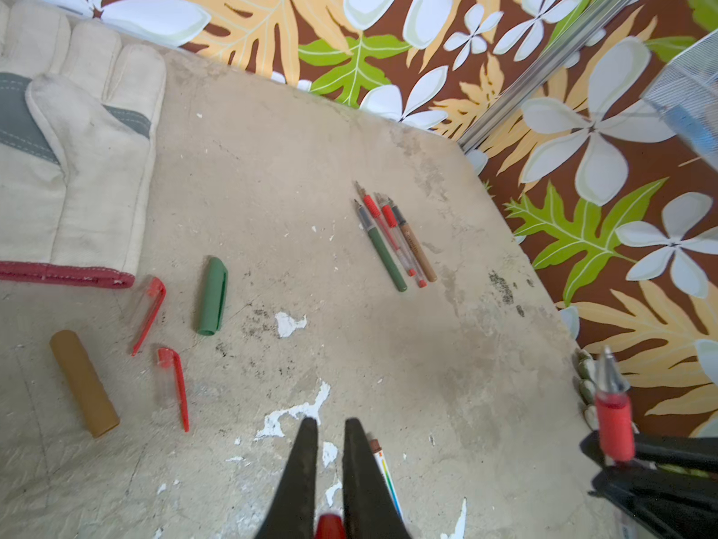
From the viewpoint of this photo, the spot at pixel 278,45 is 0.410 m away.
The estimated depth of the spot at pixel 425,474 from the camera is 0.271 m.
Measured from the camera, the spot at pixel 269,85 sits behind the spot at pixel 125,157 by 0.180 m.
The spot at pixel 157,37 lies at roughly 0.340 m from the camera.
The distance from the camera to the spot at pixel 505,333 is 0.455 m.
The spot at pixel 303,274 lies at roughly 0.289 m from the camera.
